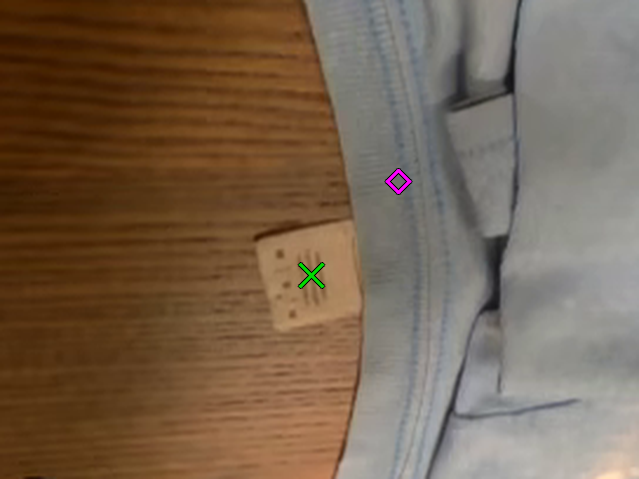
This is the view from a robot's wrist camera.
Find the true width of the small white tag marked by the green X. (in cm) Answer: 2.3
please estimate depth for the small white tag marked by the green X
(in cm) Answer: 18.8
